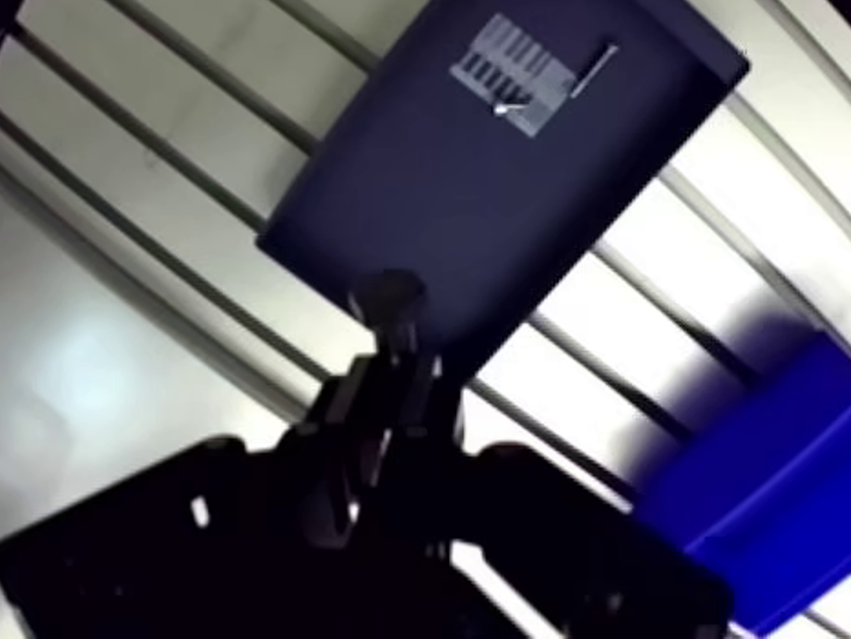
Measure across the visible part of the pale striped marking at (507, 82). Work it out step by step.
Real size ~ 3.5 cm
Endpoints: (490, 103), (539, 46)
Size in the image = sqrt((539 - 490)**2 + (103 - 46)**2) = 75 px
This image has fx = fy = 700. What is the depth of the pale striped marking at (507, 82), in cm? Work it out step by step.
Distance from the camera = focal length * real size / size in the image = 700 * 3.5 / 75 = 32.7 cm
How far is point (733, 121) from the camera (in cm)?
32.5
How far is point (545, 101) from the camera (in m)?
0.313
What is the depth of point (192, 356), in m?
0.352
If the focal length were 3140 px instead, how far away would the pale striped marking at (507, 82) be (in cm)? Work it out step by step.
Distance from the camera = focal length * real size / size in the image = 3140 * 3.5 / 75 = 146.5 cm
